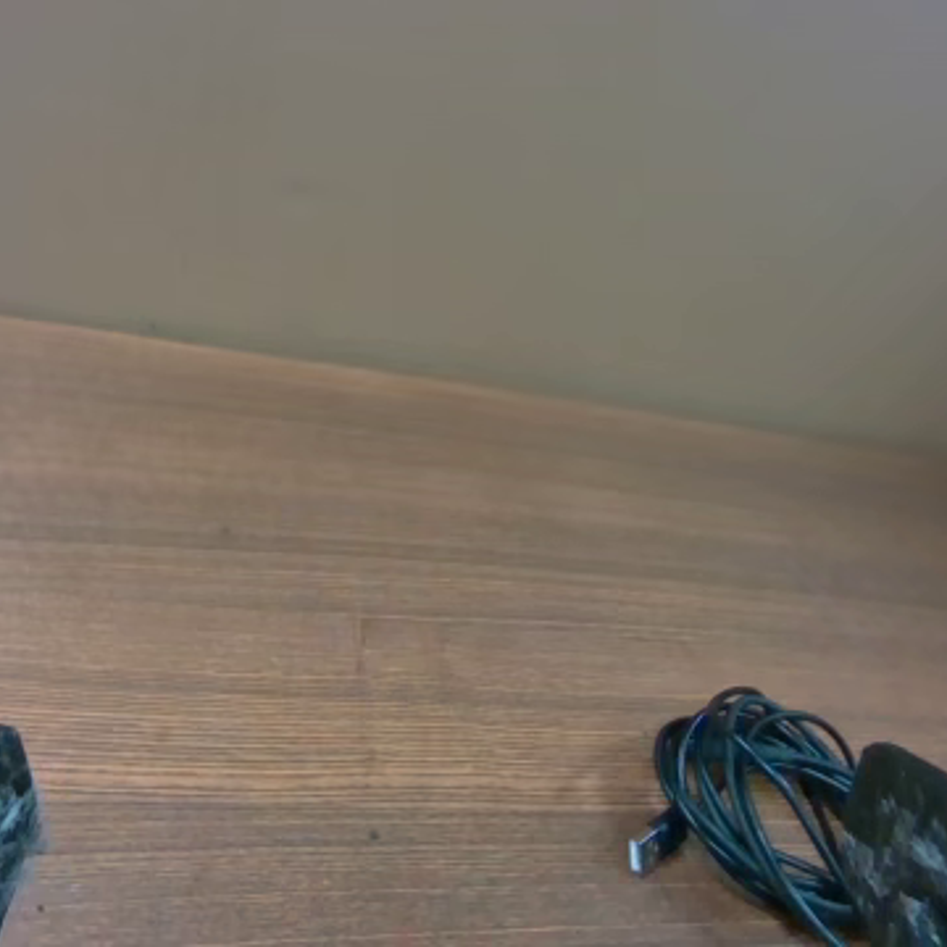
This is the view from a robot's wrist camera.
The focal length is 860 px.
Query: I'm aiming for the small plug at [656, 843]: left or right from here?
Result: right
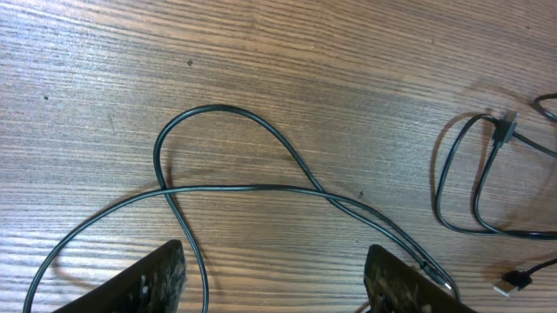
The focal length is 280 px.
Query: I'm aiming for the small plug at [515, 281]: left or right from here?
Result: right
